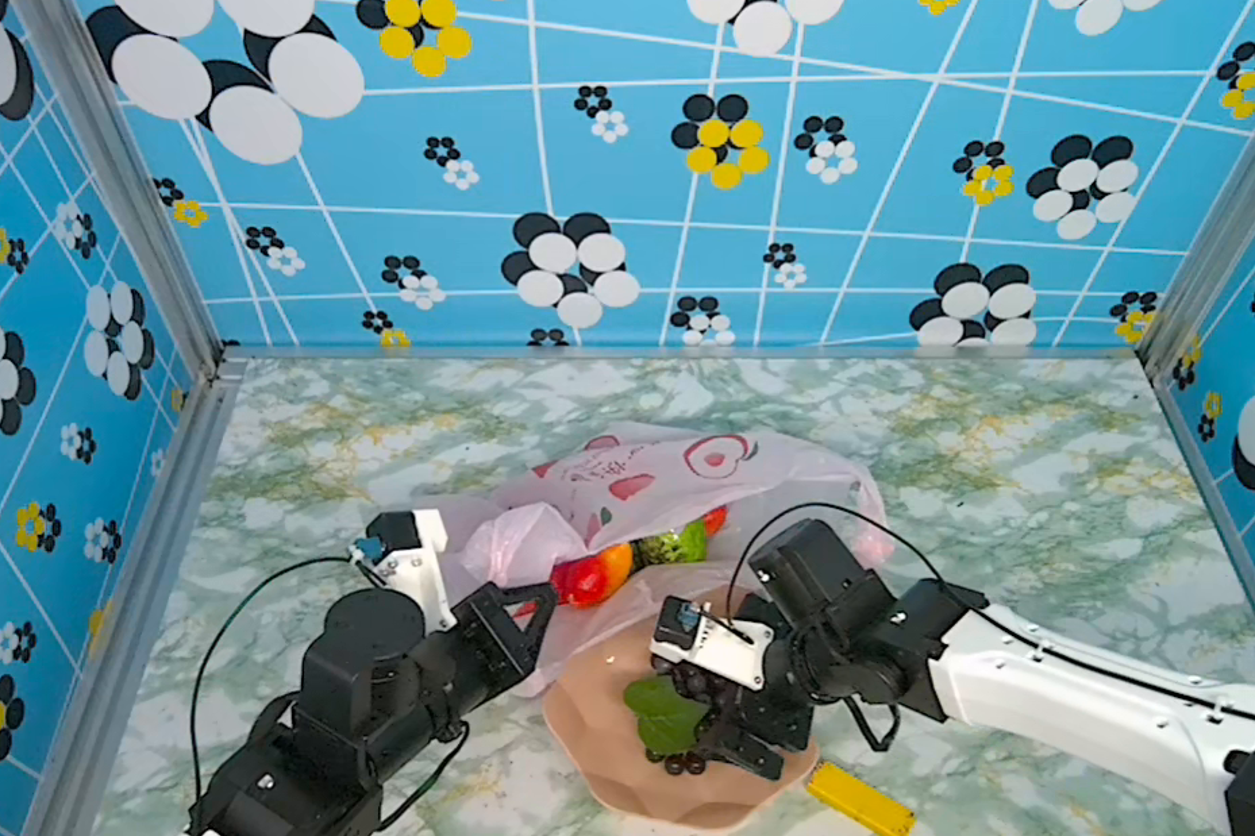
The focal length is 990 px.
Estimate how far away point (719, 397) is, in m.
1.192
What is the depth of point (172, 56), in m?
0.967
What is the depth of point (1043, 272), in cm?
117.2
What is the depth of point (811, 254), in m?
1.161
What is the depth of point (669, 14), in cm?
93.9
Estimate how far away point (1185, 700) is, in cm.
50.1
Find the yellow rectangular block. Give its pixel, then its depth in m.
(876, 811), 0.868 m
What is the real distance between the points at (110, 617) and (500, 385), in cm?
49.3
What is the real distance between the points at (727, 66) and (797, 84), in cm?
7.3
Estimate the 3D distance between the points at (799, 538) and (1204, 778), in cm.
27.9
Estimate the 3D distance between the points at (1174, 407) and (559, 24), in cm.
86.9
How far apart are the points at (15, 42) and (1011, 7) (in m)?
0.918
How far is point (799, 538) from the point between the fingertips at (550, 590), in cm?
19.5
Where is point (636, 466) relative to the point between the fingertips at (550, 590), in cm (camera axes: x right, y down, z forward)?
6.9, -9.0, 17.6
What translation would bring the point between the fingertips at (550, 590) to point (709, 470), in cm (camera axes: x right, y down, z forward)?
13.5, -8.7, 15.1
